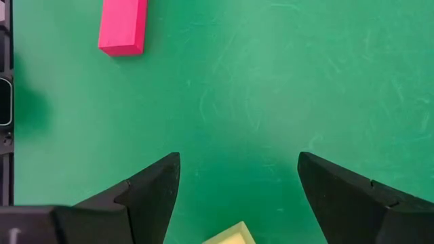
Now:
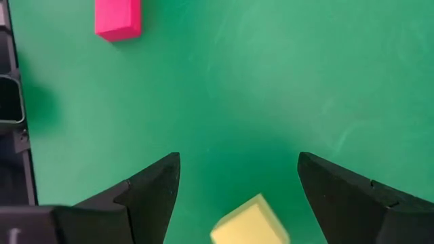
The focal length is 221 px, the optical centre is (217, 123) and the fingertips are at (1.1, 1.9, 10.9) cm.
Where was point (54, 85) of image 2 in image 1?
[48, 91]
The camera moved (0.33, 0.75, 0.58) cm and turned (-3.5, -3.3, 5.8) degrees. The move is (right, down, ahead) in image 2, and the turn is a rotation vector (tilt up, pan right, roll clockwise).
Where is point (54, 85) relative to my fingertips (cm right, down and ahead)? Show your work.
Same point in image 1: (48, 91)
Lens distortion: small
With the camera's turn undone = (48, 91) rotated by (3.5, 3.3, -5.8) degrees = (63, 95)
Parallax in y = 95 - 85 = 10 px
Pixels from centre = 95 - 123 = -28 px
Depth = (focal length * move down - pixels from centre * move ahead) / parallax = (221 * 0.75 - (-28) * 0.58) / 10 = (165.75 - (-16.24)) / 10 = 181.99 / 10 = 18.2 cm
Right of the camera ≈ -13.7 cm
Down from the camera ≈ -3.1 cm
From the fingertips = (right, down, depth) - fingertips = (-13.7, -3.1, 18.2) - (1.1, 1.9, 10.9) = (-14.8, -5.0, 7.3) cm
Between the fingers? no
